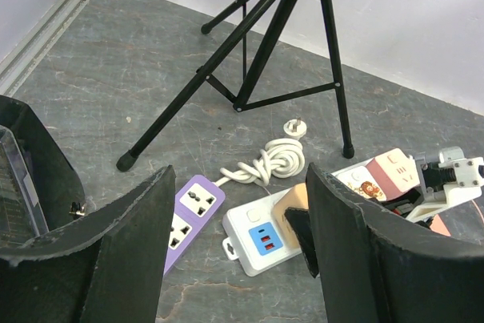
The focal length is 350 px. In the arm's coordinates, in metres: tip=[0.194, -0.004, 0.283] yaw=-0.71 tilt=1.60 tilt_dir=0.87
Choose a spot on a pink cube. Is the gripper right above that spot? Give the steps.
Pink cube: at (390, 167)
Where the gripper would land: below the image
Offset right in the image ≈ 0.274 m
Offset up in the image ≈ 0.191 m
Image right, in the arm's axes = (cos(yaw), sin(yaw)) = (cos(-0.71), sin(-0.71)) = (0.758, -0.652)
Image up, in the arm's axes = (-sin(yaw), cos(yaw)) = (0.652, 0.758)
Move = offset right * image right + offset up * image up = 0.274 * (0.758, -0.652) + 0.191 * (0.652, 0.758) = (0.332, -0.034) m
New position = tip + move = (0.194, -0.004) + (0.332, -0.034) = (0.526, -0.038) m
Length of the move = sqrt(0.332^2 + (-0.034)^2) = 0.334 m
Lined up (within 0.02 m)? 0.334 >= 0.02, so no
